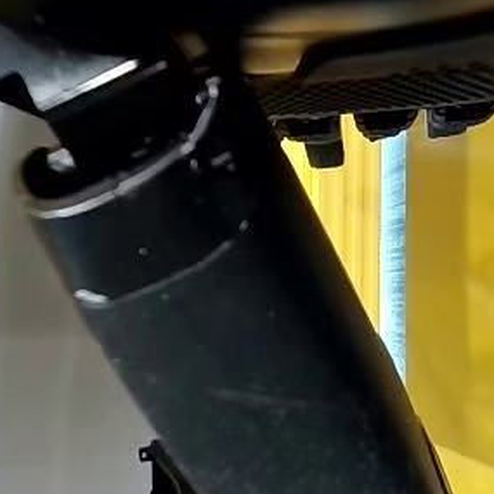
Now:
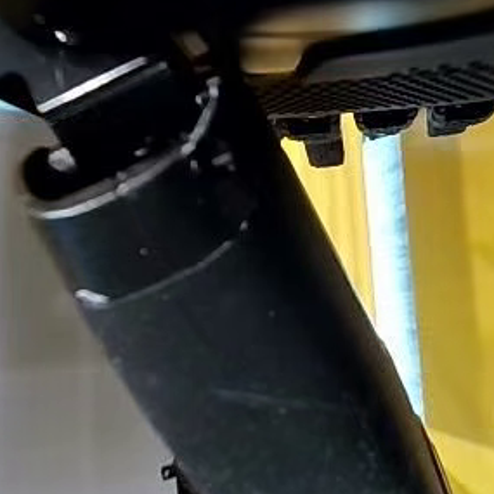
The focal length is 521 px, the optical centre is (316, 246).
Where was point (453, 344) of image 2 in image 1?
[440, 350]
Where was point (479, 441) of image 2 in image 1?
[458, 449]
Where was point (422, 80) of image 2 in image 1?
on the gripper
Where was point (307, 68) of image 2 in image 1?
on the gripper
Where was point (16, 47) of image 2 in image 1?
on the gripper
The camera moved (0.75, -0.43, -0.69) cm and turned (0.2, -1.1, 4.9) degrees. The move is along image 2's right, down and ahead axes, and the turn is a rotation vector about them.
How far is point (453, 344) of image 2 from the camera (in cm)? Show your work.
Same point in image 1: (440, 350)
Lens distortion: small
Corrected for the turn = (440, 350) rotated by (-0.2, 1.1, -4.9) degrees = (459, 341)
Parallax in x = 459 - 453 = 6 px, too small to triangulate
Estimated depth ≈ 81.9 cm
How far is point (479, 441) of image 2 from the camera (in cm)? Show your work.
Same point in image 1: (458, 449)
Lens distortion: small
Corrected for the turn = (458, 449) rotated by (-0.2, 1.1, -4.9) degrees = (486, 439)
Parallax in x = 486 - 479 = 7 px, too small to triangulate
Estimated depth ≈ 77.5 cm
